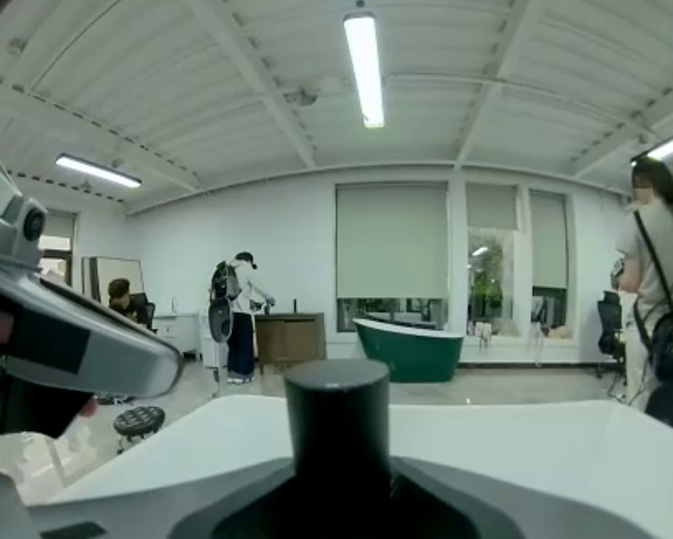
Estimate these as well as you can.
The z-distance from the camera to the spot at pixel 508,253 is 3016 mm.
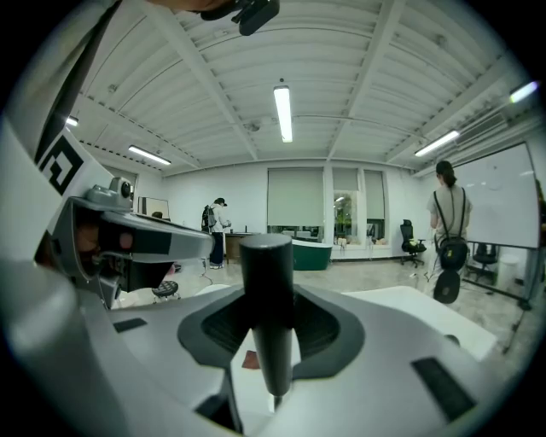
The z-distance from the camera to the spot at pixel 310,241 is 3319 mm.
